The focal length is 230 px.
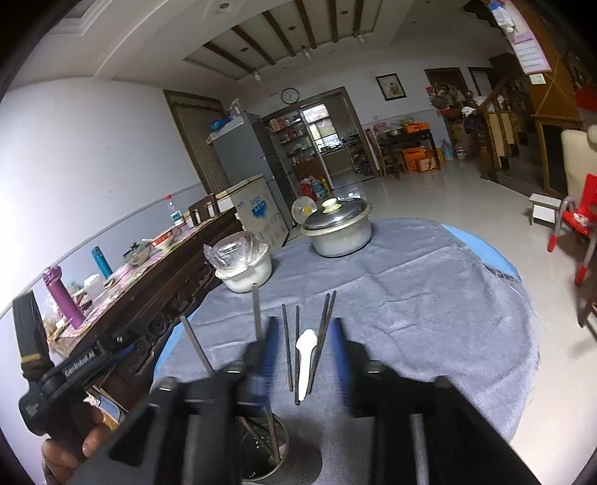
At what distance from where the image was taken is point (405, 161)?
144.59 inches

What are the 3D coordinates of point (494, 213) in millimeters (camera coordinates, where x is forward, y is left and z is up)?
(1489, -1727, 447)

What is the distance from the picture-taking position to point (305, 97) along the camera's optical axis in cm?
375.3

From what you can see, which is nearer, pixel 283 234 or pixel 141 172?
pixel 141 172

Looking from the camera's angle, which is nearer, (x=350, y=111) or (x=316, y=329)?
(x=316, y=329)

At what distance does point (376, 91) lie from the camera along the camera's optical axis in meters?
3.449

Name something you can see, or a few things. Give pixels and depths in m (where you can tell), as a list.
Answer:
- red chair (582, 220)
- perforated metal utensil holder (261, 451)
- white spoon (307, 354): 0.365 m

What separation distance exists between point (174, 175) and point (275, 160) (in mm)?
1619

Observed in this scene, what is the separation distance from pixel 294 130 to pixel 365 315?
486.0 cm

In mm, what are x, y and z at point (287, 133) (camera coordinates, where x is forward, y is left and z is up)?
(4315, 313, 2760)

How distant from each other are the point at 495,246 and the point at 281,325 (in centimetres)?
158.0

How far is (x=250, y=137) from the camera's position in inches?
105.18

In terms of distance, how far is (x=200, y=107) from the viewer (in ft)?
8.834

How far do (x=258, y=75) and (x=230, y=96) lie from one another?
59.24 inches

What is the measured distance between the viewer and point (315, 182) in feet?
13.997

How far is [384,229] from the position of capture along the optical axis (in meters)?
0.676

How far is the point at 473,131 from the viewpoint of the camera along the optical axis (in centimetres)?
198.5

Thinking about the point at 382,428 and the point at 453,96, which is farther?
the point at 453,96
